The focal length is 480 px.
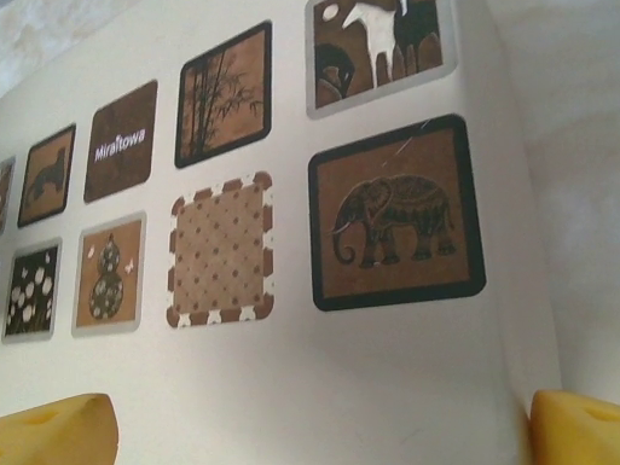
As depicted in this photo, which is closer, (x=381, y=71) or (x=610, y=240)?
(x=381, y=71)

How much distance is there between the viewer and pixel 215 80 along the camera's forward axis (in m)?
0.150

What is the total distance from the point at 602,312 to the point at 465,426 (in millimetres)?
90

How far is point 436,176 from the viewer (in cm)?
10.2

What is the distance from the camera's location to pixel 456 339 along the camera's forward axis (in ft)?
0.304

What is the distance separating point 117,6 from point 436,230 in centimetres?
37.5

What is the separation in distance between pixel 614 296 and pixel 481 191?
0.283 ft

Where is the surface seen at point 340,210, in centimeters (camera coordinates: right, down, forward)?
(0.7, -0.5, 11.4)

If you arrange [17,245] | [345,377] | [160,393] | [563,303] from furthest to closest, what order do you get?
[17,245] → [563,303] → [160,393] → [345,377]

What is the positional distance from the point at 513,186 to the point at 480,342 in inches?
2.22

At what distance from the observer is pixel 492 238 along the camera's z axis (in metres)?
0.095

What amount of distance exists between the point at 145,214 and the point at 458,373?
11.1 centimetres

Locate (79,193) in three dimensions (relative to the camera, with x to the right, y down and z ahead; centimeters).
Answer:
(-8.8, -1.5, 18.2)

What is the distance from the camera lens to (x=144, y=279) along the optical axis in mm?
150

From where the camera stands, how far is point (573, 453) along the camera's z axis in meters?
0.076

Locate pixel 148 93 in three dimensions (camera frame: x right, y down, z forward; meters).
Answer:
(-0.057, -0.049, 0.170)

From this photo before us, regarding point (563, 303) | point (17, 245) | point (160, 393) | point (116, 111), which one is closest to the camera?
point (160, 393)

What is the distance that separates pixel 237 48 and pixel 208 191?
0.046m

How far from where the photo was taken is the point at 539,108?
6.93 inches

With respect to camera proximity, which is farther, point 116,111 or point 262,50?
point 116,111

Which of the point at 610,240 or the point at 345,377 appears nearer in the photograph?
the point at 345,377

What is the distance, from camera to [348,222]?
0.112 metres

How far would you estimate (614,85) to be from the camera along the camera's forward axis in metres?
0.163
